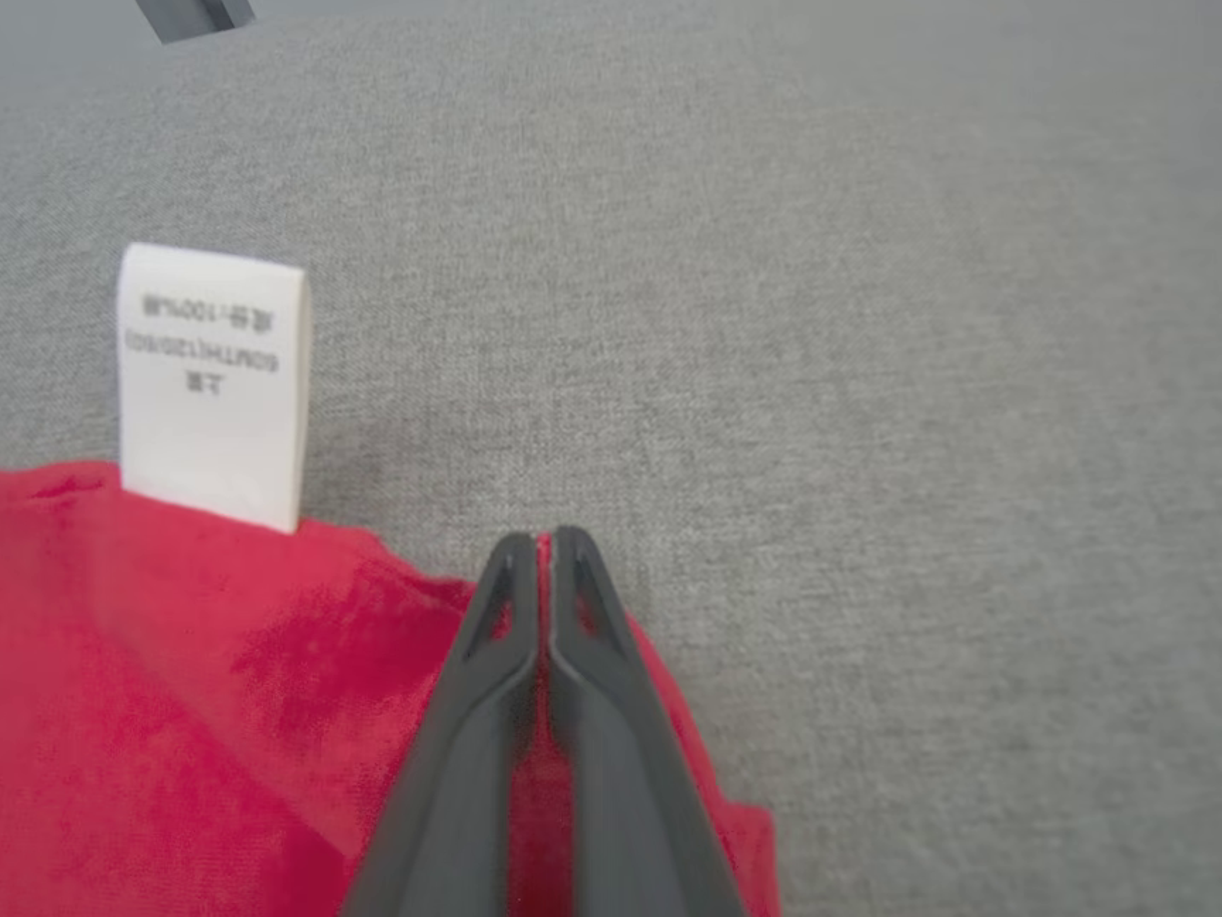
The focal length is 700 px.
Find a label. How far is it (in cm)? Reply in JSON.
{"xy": [217, 326], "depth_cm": 9.2}
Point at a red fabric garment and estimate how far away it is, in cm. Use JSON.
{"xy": [28, 701], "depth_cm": 10.2}
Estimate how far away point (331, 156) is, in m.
0.162
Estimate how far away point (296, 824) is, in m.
0.089
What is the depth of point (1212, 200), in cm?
11.8
